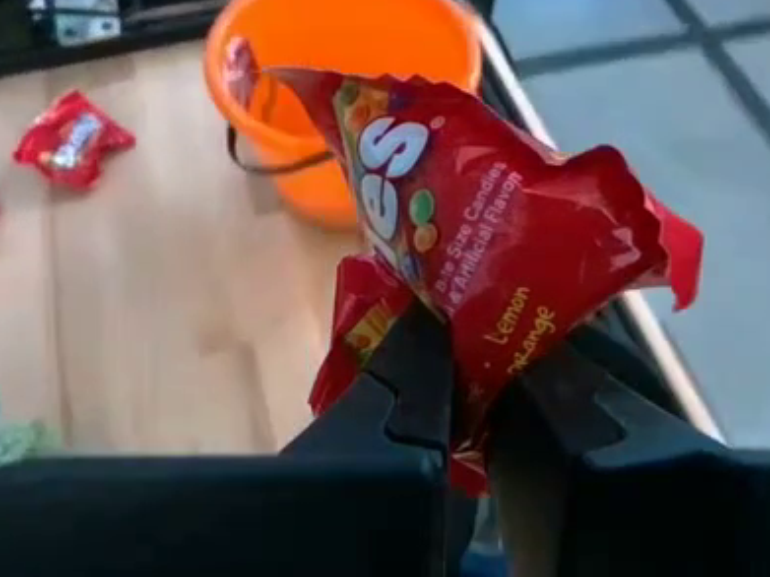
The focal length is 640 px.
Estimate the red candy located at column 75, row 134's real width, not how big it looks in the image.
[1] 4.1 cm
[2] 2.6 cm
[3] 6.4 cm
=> [3] 6.4 cm
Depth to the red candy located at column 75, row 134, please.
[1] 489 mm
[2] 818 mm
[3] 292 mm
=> [1] 489 mm
